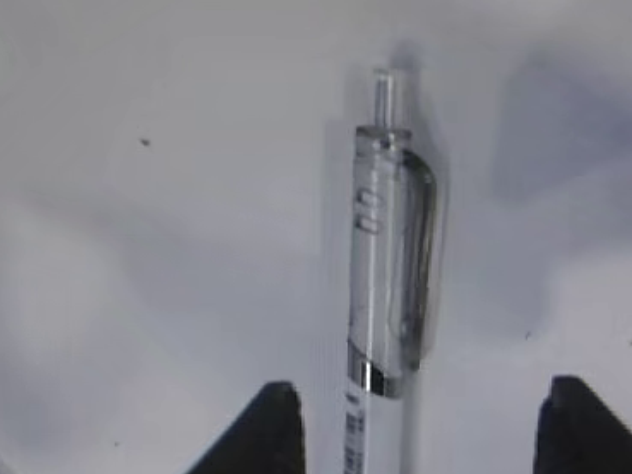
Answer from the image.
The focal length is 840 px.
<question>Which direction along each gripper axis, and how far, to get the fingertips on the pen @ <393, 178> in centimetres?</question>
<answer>0.3 cm to the left, 1.6 cm up, 4.8 cm forward</answer>
